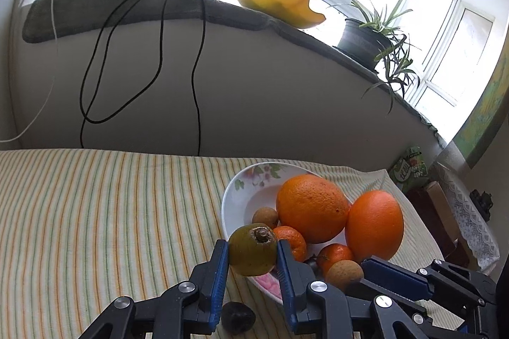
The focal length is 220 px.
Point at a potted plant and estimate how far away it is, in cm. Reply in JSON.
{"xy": [371, 41], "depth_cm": 37.7}
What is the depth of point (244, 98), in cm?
37.5
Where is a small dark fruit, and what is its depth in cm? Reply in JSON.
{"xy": [238, 317], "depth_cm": 13.1}
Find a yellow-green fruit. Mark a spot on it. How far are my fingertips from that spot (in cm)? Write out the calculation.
Where the fingertips would meet: at (252, 247), depth ≈ 13.1 cm
Yellow-green fruit: at (252, 242), depth ≈ 11.2 cm
Ahead = object depth - fingertip depth = 11.2 - 13.1 = -1.9 cm
Right of the fingertips ≈ 0.0 cm
Down from the fingertips ≈ -0.7 cm
Total distance = sqrt(ahead^2 + right^2 + down^2) = sqrt((-1.9)^2 + 0.0^2 + (-0.7)^2) = 2.0 cm
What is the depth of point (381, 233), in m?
0.166
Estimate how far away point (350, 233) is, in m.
0.191
